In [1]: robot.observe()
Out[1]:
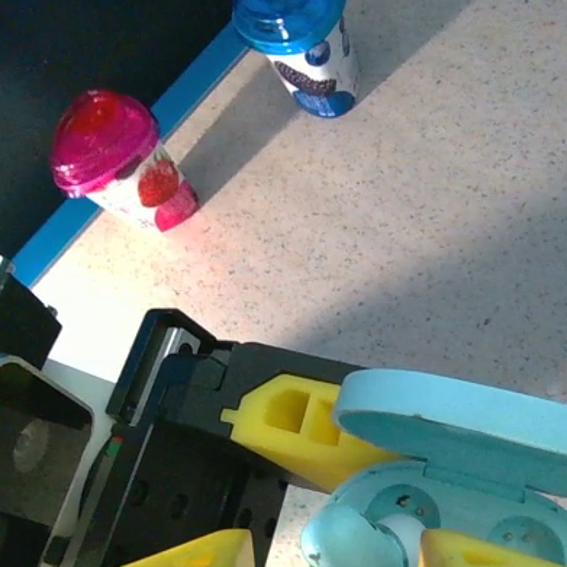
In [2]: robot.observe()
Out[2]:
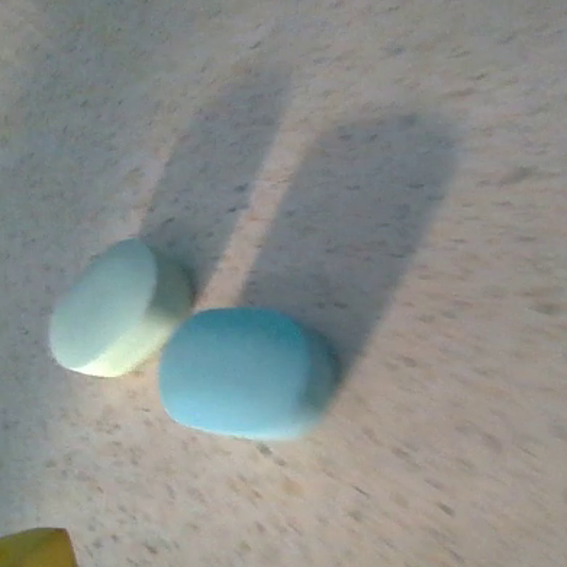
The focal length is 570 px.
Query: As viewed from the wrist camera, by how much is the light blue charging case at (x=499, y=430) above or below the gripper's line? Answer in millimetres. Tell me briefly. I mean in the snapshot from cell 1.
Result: 19 mm up in the wrist view.
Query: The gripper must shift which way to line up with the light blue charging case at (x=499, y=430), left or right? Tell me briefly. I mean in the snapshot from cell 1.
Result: That's right.
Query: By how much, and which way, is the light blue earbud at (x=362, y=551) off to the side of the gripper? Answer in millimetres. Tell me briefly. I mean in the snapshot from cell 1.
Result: 5 mm right.
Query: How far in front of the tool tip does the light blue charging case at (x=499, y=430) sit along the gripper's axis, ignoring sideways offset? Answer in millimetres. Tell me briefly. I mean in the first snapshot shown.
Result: 9 mm from the fingertips.
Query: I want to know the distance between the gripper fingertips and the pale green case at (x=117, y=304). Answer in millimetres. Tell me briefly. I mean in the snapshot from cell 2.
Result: Estimated at 150 mm.
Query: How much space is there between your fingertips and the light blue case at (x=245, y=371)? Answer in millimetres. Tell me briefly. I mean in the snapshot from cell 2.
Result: 88 mm.
